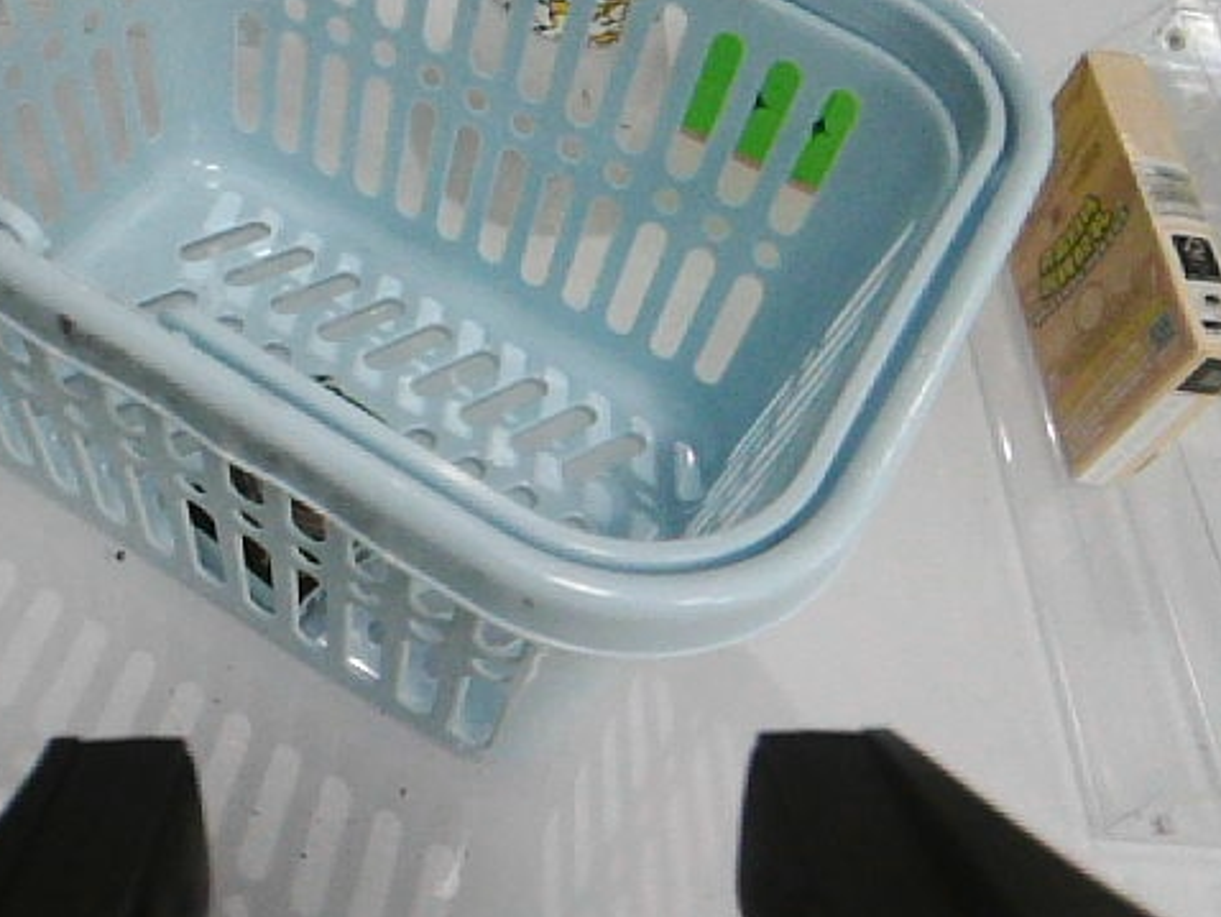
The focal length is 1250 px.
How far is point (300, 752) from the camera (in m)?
0.40
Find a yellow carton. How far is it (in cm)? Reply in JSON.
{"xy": [1130, 266], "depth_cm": 46.2}
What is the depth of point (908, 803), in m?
0.10
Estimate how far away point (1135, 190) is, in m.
0.47
